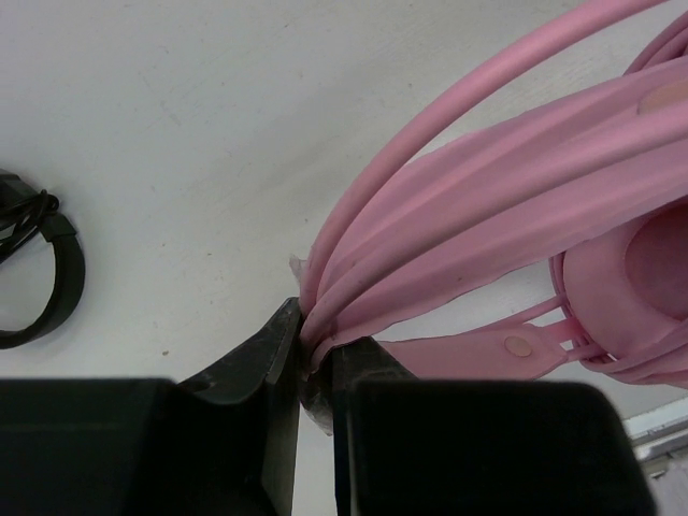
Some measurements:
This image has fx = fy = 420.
(1) What depth would a depth sensor at the camera report for the black headset at (70, 274)?
Solution: 38.8 cm
(2) Which sits closer to the camera, point (517, 108) or the headband at (484, 204), in this frame?
Solution: the headband at (484, 204)
(3) What is the depth value of point (492, 375)?
Solution: 19.1 cm
